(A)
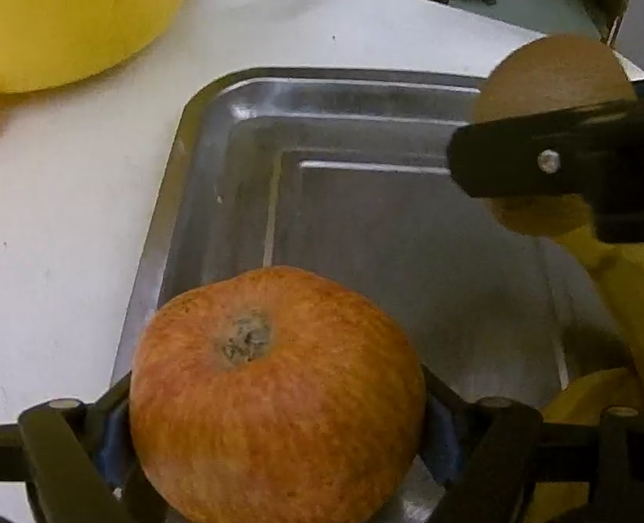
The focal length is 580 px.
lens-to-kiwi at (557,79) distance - 13.3 centimeters.
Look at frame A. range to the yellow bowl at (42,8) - 21.2 centimeters.
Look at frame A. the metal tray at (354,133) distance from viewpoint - 26.7 centimeters.
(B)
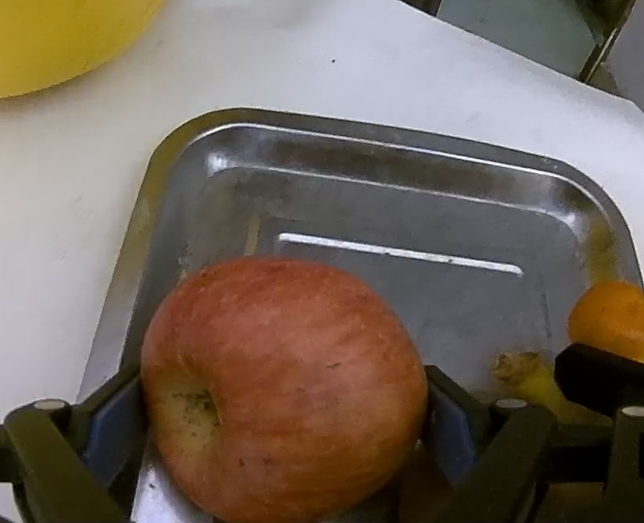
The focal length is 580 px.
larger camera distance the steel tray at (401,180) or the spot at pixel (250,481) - The steel tray at (401,180).
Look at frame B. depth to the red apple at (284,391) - 11.6 centimeters.
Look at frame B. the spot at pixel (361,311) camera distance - 12.8 centimeters.
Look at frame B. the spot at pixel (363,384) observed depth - 11.9 centimeters.
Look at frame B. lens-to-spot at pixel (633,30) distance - 125.9 centimeters.
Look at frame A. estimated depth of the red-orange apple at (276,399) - 10.0 centimeters.
